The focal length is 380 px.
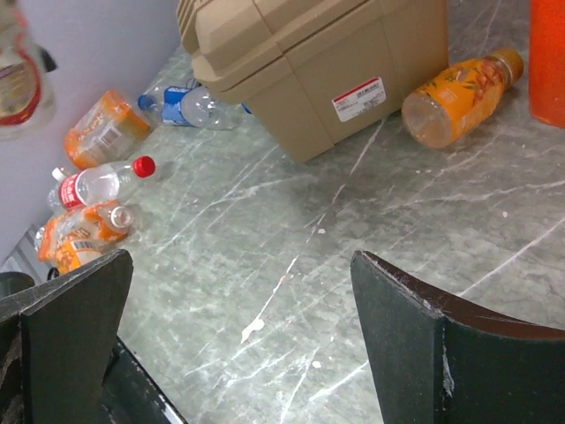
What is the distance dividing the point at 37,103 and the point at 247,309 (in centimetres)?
30.6

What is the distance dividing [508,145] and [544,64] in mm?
86

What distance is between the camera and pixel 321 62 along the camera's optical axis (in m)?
0.357

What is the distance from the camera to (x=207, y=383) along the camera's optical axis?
0.416 m

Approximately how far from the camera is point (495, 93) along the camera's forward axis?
38.3 centimetres

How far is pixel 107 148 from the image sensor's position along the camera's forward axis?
0.638m

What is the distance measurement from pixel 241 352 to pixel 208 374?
46 millimetres

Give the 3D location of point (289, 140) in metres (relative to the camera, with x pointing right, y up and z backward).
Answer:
(0.007, 0.082, -0.438)

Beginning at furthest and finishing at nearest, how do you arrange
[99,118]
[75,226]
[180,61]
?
[180,61] → [99,118] → [75,226]

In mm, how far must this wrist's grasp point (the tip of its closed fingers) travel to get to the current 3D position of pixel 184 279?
369

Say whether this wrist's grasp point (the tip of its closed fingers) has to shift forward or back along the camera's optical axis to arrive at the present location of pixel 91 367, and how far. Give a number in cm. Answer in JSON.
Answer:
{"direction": "back", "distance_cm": 3.8}

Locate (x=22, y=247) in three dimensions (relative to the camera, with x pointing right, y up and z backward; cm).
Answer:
(-49.7, -6.9, -69.4)

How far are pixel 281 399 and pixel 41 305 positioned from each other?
0.337 metres

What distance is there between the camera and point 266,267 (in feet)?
1.474

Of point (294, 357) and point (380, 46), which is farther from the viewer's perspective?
point (294, 357)

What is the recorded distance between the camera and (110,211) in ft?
1.801

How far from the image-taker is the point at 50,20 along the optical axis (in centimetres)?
61.3

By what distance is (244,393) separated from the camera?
0.394m

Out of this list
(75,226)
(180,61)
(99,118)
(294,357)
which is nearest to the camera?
(294,357)

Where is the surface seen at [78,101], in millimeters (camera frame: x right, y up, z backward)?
(-384, 208, -689)

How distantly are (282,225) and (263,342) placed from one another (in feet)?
0.447

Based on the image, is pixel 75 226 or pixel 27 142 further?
pixel 27 142

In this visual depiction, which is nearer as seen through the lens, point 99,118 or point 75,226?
point 75,226

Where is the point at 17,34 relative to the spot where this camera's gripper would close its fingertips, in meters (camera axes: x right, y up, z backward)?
(-0.116, 0.107, -0.031)

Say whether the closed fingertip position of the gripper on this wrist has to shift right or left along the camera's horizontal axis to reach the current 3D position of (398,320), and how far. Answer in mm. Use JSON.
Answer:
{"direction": "right", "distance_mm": 47}

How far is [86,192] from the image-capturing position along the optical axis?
60.5 cm

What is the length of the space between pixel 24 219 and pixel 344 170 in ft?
2.028
